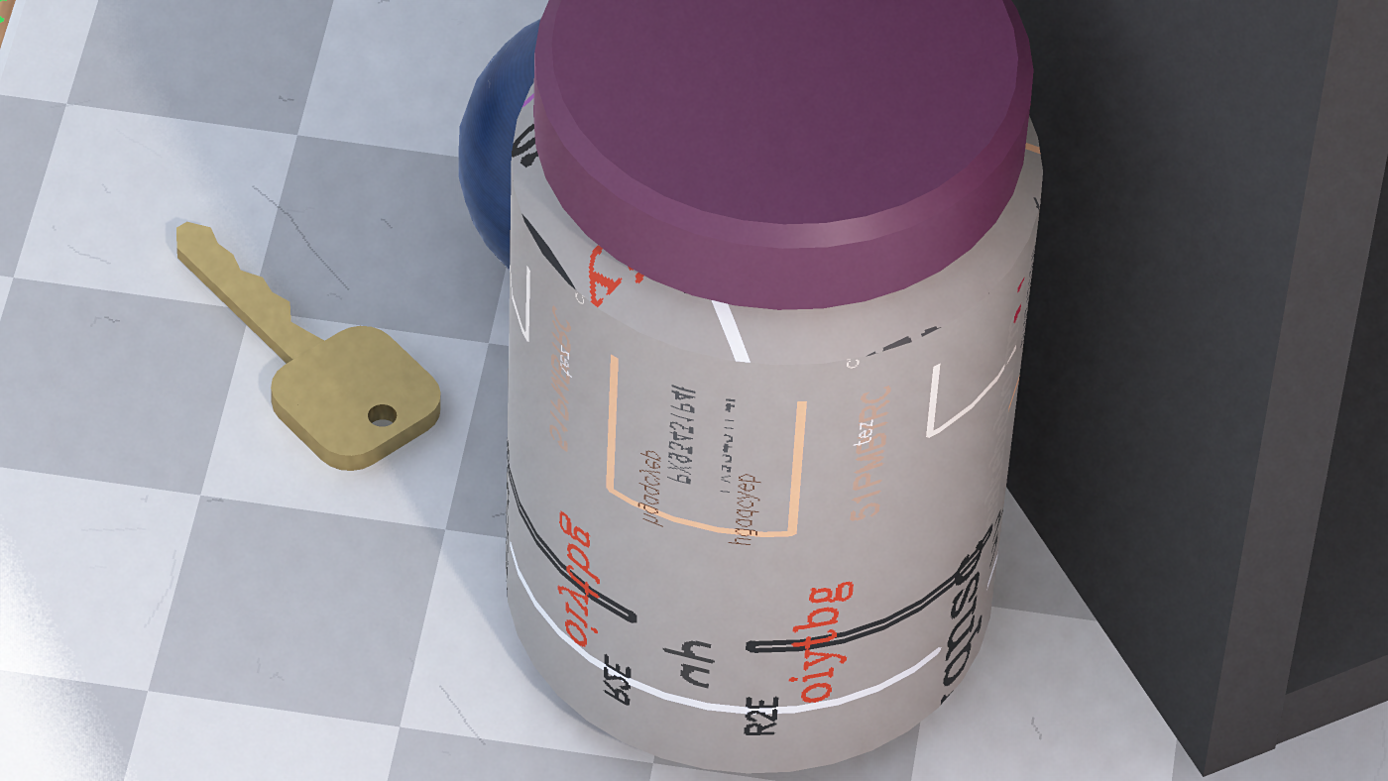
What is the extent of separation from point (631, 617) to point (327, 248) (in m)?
0.105

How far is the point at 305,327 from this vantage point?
2.601ft

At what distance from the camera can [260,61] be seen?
825mm

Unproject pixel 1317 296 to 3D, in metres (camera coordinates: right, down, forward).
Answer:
(0.074, -0.011, 0.677)

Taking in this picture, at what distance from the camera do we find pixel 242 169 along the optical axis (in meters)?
0.811

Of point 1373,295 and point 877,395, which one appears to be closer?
point 877,395

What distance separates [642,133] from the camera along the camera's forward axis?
0.672 m

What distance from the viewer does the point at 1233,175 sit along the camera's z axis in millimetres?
676

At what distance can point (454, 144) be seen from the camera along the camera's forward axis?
0.816 m

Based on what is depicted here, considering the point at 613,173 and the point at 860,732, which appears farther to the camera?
the point at 860,732

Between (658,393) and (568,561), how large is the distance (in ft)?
0.146

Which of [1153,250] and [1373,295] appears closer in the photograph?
[1153,250]

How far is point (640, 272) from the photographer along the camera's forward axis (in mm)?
674

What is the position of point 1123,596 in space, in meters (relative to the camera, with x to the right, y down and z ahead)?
(0.057, 0.027, 0.752)

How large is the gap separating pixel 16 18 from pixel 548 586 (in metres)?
0.150

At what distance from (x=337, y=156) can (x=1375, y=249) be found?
0.148 metres

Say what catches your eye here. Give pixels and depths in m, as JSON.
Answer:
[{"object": "jar", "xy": [764, 364], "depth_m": 0.675}]

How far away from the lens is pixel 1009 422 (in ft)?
2.361
